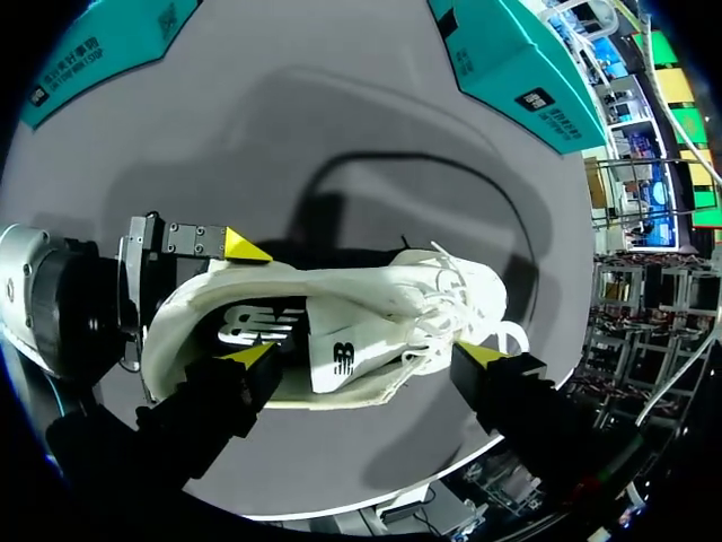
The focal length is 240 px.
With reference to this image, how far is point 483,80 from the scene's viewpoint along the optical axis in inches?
8.89

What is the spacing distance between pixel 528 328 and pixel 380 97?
40.5 cm

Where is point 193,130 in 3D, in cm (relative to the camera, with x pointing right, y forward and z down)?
(-15.8, 15.3, -11.9)

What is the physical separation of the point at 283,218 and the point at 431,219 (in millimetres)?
147

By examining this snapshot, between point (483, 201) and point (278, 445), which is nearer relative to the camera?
point (278, 445)

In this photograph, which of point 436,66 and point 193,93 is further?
point 436,66

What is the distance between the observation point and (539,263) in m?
0.33

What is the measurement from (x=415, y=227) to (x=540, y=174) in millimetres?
316

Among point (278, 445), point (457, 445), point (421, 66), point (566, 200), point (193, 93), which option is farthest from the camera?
point (566, 200)

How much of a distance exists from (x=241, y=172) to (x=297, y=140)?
5.7cm

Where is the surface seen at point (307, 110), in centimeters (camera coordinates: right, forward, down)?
(-5.6, 19.1, -14.3)

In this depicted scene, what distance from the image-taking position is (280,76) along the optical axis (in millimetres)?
178

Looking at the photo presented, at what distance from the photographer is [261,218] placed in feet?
0.60

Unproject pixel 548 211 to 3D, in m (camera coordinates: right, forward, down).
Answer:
(0.339, 0.343, -0.089)

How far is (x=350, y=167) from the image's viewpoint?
0.685ft

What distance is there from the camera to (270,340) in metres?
0.15

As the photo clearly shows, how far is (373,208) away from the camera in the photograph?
21.8 centimetres

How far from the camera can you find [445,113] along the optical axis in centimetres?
24.9

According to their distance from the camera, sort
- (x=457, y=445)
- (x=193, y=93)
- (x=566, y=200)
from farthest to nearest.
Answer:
1. (x=566, y=200)
2. (x=457, y=445)
3. (x=193, y=93)

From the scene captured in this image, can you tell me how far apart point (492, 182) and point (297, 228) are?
0.26 metres

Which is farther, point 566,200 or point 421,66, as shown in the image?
point 566,200

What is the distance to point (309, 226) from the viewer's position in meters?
0.20

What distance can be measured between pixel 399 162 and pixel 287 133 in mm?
114
